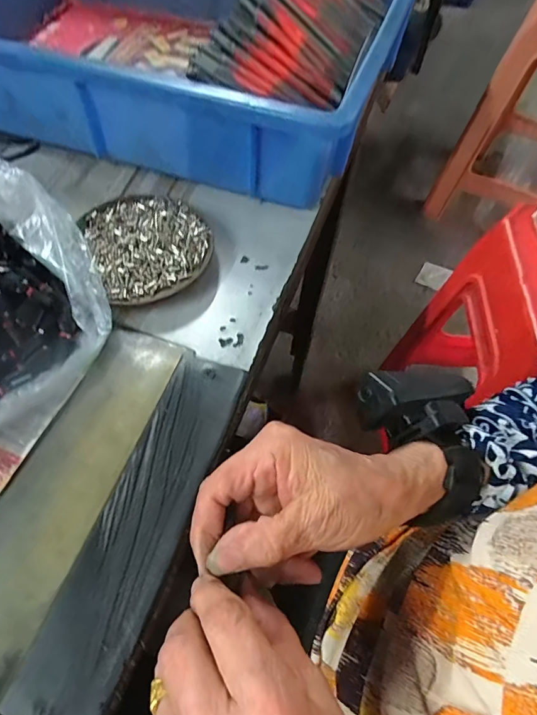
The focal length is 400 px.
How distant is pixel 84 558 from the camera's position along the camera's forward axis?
189 millimetres

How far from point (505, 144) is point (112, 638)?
206.3 centimetres

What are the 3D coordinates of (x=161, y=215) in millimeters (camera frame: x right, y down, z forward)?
(-87, -103, 340)

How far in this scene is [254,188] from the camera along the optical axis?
0.378 m

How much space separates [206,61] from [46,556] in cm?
35.0

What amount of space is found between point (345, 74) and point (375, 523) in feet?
1.173

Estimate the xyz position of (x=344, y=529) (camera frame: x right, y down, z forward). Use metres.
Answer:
(0.035, 0.082, 0.176)

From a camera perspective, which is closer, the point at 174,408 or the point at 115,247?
the point at 174,408

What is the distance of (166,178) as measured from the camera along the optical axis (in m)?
0.400

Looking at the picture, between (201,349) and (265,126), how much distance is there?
0.161m

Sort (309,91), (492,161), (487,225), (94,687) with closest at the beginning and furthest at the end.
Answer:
(94,687)
(309,91)
(487,225)
(492,161)

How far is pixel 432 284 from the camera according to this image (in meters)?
1.319

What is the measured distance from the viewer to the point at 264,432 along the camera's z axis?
19.3 cm

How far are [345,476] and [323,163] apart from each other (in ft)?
0.836

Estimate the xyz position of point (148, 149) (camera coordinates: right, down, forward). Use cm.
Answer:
(-10.8, -16.8, 38.6)

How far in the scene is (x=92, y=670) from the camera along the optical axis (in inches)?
6.25

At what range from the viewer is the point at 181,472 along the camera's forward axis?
22.7 centimetres

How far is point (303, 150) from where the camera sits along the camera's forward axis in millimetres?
341

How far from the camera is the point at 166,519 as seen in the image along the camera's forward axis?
8.24 inches

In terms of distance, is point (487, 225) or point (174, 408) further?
point (487, 225)

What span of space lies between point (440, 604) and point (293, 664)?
110 mm

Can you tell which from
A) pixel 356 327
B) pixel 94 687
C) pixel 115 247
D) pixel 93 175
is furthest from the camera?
pixel 356 327
